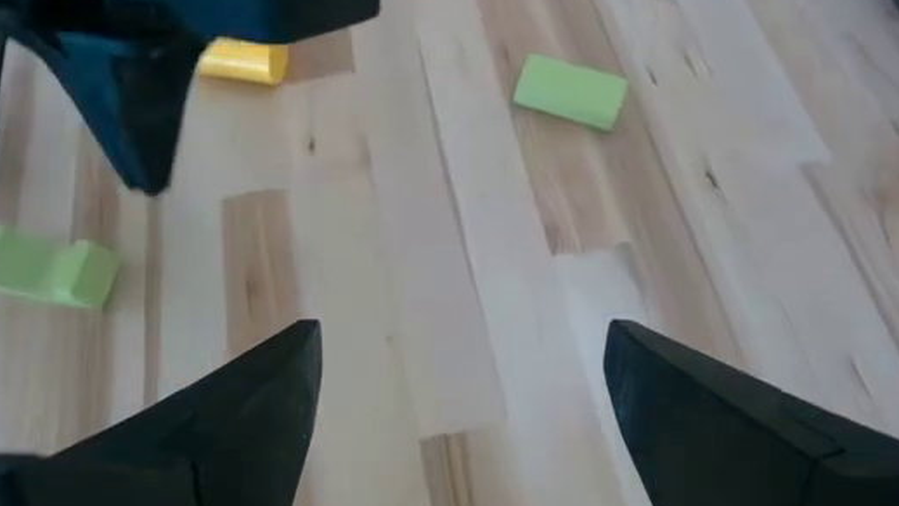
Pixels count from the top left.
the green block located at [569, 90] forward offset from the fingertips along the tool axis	247 millimeters
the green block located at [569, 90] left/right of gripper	Right
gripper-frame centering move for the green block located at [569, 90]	Right by 79 millimeters, up by 28 millimeters
